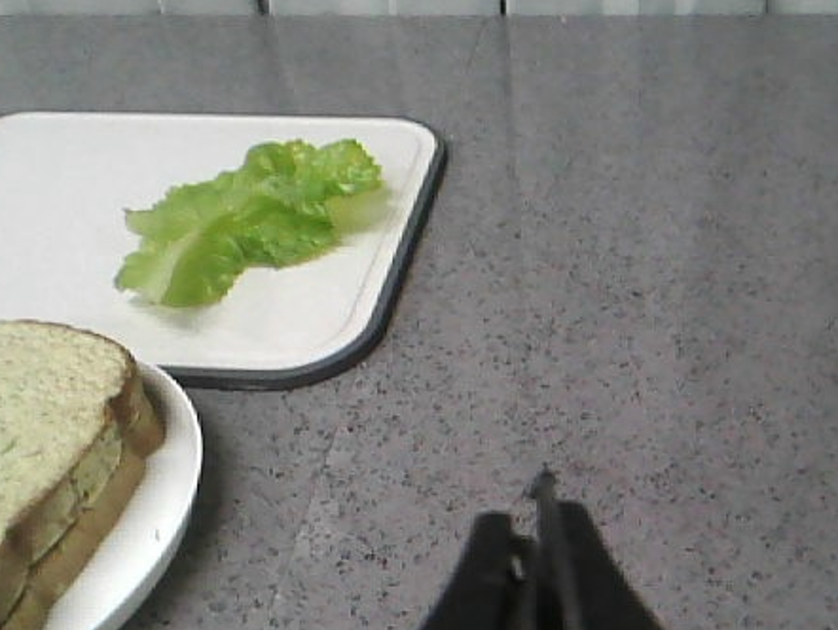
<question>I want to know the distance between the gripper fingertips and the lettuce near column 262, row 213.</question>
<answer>39.3 cm</answer>
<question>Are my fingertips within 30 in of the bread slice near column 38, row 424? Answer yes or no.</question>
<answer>Yes</answer>
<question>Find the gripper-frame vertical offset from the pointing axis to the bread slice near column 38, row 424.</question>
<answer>Down by 8.3 cm</answer>
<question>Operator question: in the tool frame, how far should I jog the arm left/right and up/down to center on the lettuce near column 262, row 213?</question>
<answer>Left by 13.4 cm and down by 4.3 cm</answer>
